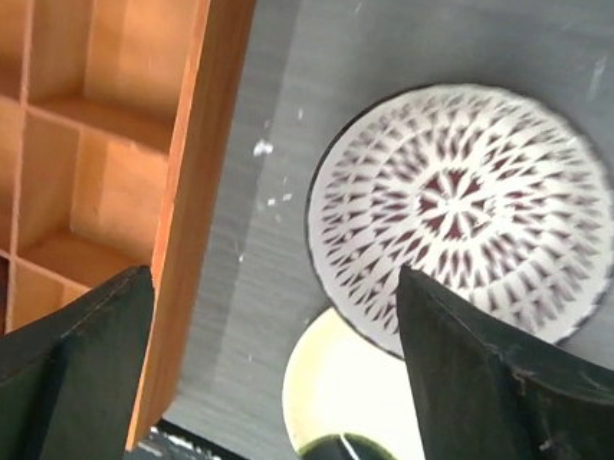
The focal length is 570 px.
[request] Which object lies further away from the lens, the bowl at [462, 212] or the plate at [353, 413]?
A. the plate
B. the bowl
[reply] A
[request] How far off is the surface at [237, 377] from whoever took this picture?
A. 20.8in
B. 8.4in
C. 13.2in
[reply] C
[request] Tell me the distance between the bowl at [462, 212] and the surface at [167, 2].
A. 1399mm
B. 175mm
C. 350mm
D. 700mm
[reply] B
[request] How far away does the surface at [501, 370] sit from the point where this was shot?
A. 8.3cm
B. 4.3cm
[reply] A
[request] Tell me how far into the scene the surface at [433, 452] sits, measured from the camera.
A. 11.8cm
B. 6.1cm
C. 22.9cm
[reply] A
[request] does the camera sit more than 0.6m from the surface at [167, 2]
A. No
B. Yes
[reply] A
